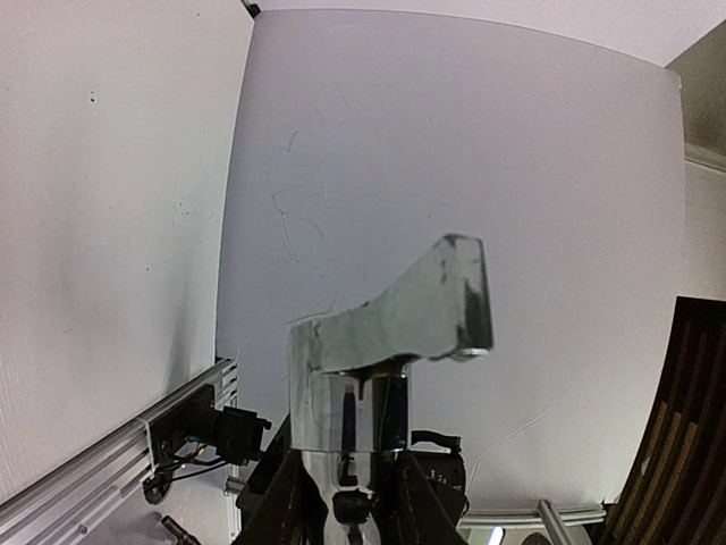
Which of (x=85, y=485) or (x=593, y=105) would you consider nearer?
(x=85, y=485)

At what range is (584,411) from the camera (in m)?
0.672

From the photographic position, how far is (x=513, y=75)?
0.659 meters

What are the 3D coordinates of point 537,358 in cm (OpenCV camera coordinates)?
(35.8, 17.9, 68.1)

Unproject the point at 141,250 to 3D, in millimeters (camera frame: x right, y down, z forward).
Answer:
(-278, -20, 455)

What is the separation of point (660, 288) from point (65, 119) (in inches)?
39.86

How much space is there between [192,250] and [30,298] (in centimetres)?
33.0

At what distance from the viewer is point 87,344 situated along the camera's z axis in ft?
1.180

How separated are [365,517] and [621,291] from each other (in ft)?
2.586

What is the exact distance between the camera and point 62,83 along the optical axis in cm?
27.1

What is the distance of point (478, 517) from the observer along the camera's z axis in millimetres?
695

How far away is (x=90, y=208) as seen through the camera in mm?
349

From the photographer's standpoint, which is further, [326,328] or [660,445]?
[660,445]

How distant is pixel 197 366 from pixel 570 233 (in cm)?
73.6

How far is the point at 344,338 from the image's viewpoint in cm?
7.9

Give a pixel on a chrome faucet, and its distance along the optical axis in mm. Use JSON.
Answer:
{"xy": [386, 341], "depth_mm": 68}

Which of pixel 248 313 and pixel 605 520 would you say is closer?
pixel 248 313

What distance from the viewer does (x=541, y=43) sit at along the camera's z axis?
2.120 ft
